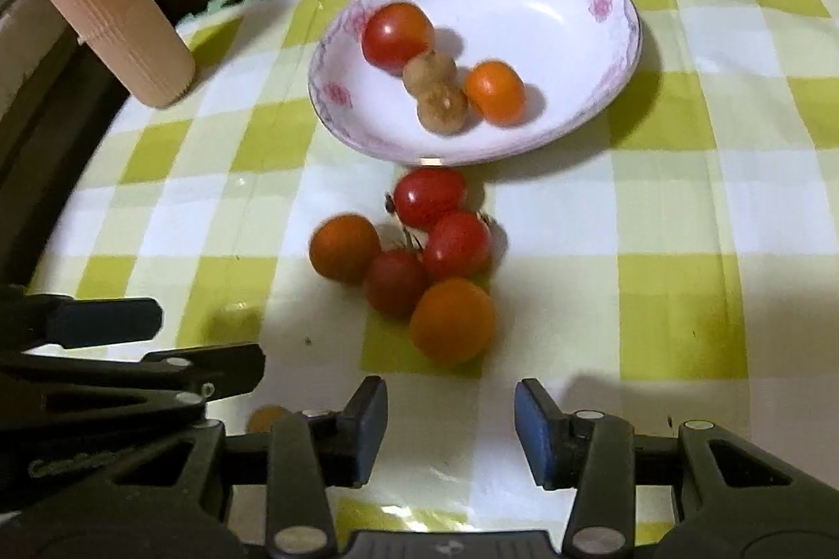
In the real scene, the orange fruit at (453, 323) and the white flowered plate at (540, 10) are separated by 8.1 inches, point to point.
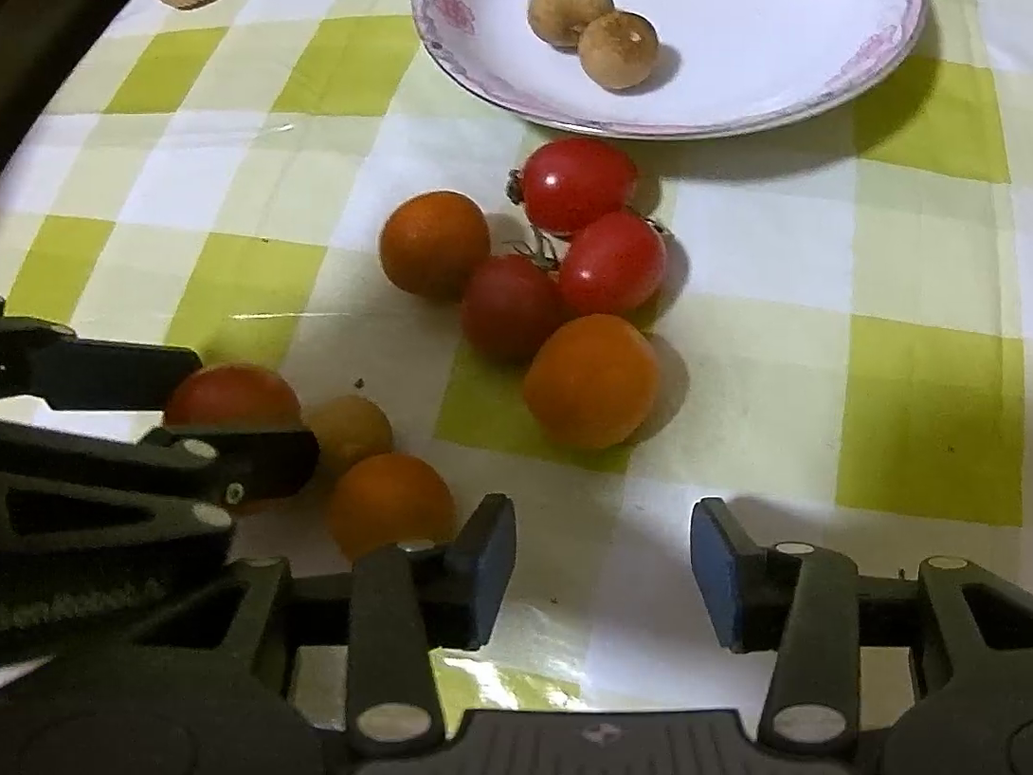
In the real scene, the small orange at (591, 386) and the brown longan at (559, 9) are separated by 5.2 inches, point to point.
